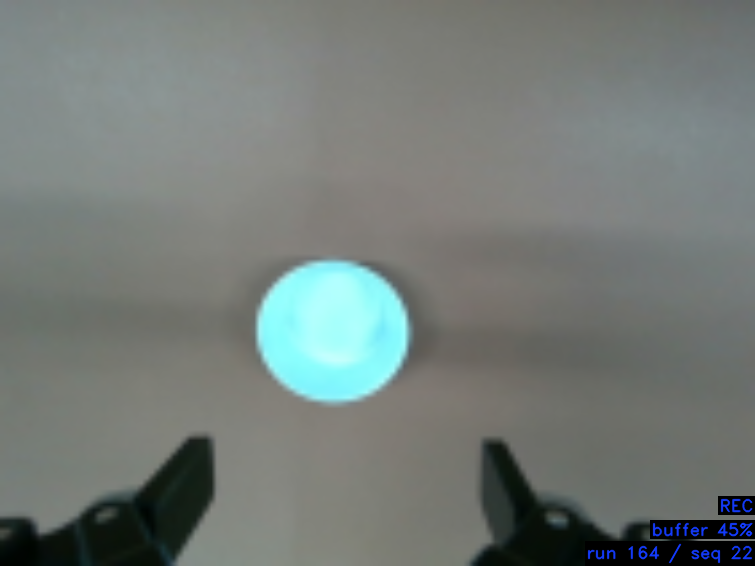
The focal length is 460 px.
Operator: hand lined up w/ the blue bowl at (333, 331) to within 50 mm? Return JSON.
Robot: {"result": true}
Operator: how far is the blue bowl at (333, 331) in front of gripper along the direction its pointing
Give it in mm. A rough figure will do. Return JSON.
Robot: {"result_mm": 241}
